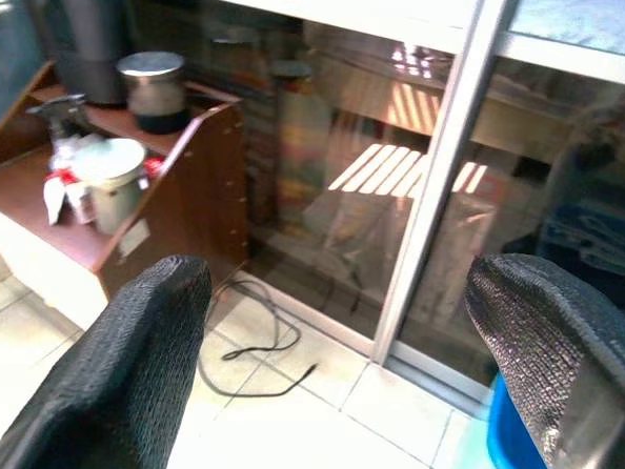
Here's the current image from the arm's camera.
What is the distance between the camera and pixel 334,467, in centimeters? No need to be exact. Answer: 83 cm
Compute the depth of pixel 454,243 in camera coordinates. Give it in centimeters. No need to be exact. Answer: 80 cm
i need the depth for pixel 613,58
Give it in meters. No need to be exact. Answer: 0.47 m
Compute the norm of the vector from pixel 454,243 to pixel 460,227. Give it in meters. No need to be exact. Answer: 0.04 m
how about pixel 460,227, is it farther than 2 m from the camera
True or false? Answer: false
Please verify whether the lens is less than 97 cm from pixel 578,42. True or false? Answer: true
